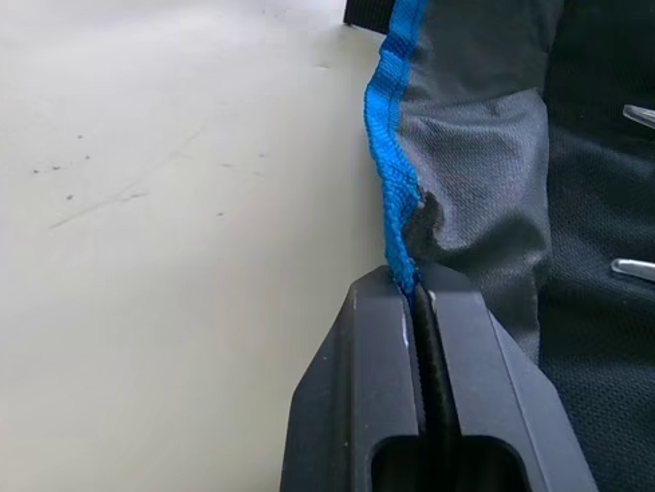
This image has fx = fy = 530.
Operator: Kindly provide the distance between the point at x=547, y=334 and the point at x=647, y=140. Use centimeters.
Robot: 7.8
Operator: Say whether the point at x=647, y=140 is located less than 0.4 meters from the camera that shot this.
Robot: yes
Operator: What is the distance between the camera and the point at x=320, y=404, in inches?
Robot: 2.5
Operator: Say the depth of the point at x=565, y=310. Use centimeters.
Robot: 11.5
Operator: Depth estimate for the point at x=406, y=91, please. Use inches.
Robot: 5.5
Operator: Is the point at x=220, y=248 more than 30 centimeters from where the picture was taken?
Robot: no
